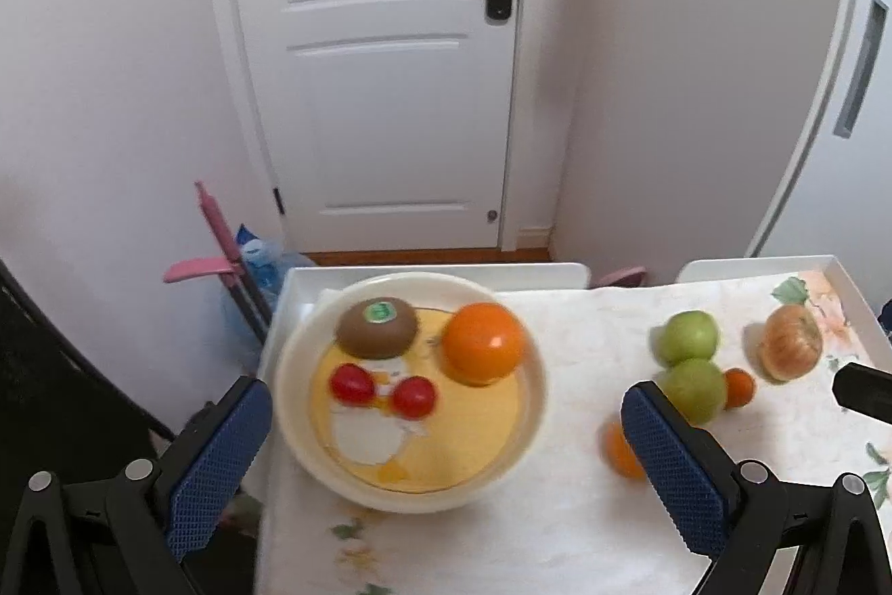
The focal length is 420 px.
1. Planning a pinch grasp on the large orange near 483,341: how wide is it in cm? Round it.
6 cm
2. teleop here, will the kiwi fit between the pads at 10 cm open?
Yes
